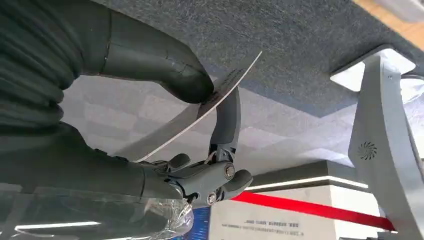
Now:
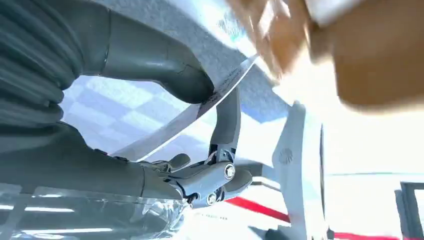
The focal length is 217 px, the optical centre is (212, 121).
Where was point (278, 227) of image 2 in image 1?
[378, 234]
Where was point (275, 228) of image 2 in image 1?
[375, 236]
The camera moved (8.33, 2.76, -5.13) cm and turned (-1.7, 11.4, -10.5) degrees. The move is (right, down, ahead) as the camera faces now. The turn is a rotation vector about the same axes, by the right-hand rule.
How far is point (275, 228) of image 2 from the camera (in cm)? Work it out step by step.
Match in image 1: (375, 236)
Lens distortion: small
Corrected for the turn = (375, 236) rotated by (1.7, -11.4, 10.5) degrees = (295, 237)
Parallax in x = 295 − 275 = 20 px
Pixels from centre = 295 − 212 = 83 px
Depth = (focal length × move right − pixels from centre × move ahead) ÷ parallax = (217 × 8.33 − 83 × (-5.13)) ÷ 20 = (1807.61 − (-425.79)) ÷ 20 = 2233.4 ÷ 20 = 111.7 cm
